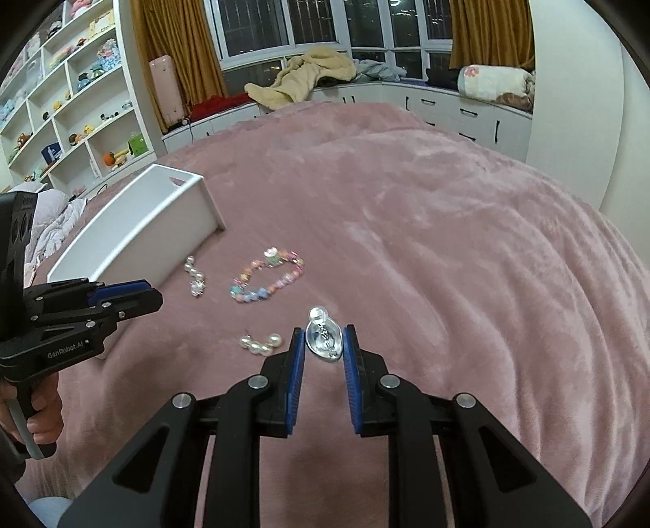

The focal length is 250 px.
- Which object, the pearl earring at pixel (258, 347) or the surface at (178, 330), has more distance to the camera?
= surface at (178, 330)
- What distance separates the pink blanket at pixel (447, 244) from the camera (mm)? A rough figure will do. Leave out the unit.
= 258
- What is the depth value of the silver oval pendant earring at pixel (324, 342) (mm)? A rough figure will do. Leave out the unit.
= 115
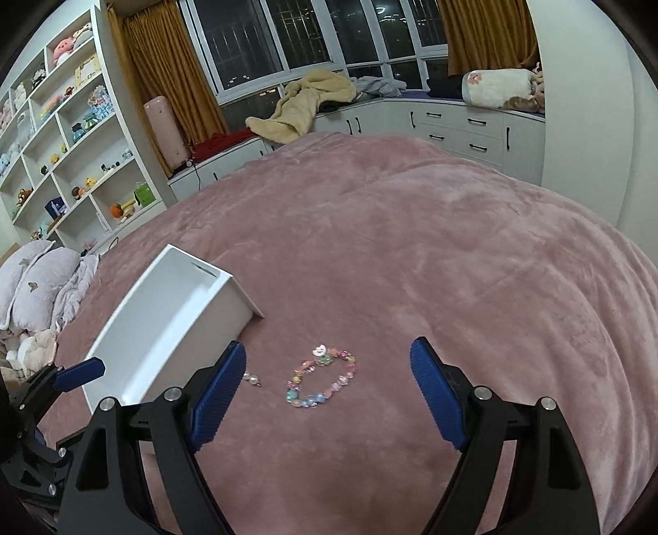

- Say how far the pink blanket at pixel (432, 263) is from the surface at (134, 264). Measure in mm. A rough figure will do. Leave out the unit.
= 925
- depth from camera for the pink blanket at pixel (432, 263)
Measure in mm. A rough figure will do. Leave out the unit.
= 342
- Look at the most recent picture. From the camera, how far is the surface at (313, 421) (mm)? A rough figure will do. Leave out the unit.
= 233
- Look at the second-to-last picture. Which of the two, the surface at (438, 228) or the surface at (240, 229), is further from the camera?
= surface at (240, 229)
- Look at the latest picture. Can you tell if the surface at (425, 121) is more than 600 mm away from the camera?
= Yes
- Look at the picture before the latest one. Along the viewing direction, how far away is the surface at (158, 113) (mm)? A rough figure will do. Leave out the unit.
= 1166
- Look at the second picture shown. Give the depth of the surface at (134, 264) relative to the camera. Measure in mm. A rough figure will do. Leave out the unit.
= 711
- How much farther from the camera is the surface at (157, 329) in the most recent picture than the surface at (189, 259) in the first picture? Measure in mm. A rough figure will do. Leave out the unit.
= 57
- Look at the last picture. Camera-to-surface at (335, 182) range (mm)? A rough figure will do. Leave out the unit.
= 559
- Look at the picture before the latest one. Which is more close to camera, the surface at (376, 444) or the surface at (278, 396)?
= surface at (278, 396)
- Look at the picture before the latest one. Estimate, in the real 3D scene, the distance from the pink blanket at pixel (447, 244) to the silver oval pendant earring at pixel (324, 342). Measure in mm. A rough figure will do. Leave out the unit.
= 208
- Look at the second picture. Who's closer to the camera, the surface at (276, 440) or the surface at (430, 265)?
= surface at (276, 440)
